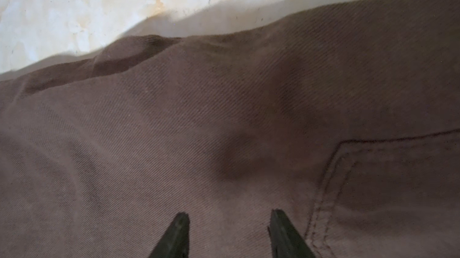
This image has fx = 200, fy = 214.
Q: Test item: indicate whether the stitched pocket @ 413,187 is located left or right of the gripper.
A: right
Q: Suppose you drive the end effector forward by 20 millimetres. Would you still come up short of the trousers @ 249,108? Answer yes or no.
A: yes
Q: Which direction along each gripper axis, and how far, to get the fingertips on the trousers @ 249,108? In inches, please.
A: right: 0.4 / up: 1.8 / forward: 1.2
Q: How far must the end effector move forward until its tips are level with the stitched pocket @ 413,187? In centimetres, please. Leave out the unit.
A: 1.1
